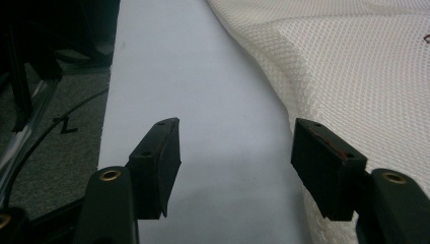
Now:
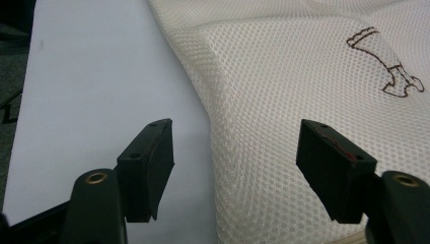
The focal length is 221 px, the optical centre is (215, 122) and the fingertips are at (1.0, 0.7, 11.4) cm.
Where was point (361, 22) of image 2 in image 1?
out of view
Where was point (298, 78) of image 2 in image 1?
[377, 75]
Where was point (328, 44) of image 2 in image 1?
[403, 41]
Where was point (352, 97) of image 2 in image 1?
out of view
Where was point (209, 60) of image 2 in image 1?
[287, 50]
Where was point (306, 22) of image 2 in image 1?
[378, 19]
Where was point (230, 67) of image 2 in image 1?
[309, 59]
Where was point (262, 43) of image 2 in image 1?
[336, 38]
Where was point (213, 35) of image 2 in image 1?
[286, 29]
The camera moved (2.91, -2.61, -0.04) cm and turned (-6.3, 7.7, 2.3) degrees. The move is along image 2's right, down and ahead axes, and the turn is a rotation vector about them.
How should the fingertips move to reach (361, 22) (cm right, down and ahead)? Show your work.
Same point in image 1: out of view, so can't triangulate
Depth ≈ 21.4 cm
Right of the camera ≈ 14.4 cm
Down from the camera ≈ -9.7 cm
Offset = (right, down, depth) − fingertips = (14.4, -9.7, 21.4) − (1.0, 0.7, 11.4) = (13.4, -10.4, 10.0) cm
Between the fingers? no
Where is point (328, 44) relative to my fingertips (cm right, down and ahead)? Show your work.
Same point in image 1: (403, 41)
Lens distortion: small
With the camera's turn undone = (403, 41) rotated by (6.3, -7.7, -2.3) degrees = (360, 15)
Shift in x = 360 − 328 = 32 px
Pixels from centre = 360 − 215 = 145 px
Depth = (focal length × move right − pixels from centre × move ahead) / shift = (221 × 2.91 − 145 × (-0.04)) / 32 = (643.11 − (-5.8)) / 32 = 648.91 / 32 = 20.3 cm
Right of the camera = (x − centre x) × depth / focal length = (328 − 215) × 20.3 / 221 = 10.4 cm
Down from the camera = (y − centre y) × depth / focal length = (44 − 122) × 20.3 / 221 = -7.2 cm
Offset = (right, down, depth) − fingertips = (10.4, -7.2, 20.3) − (1.0, 0.7, 11.4) = (9.4, -7.9, 8.9) cm
Between the fingers? no
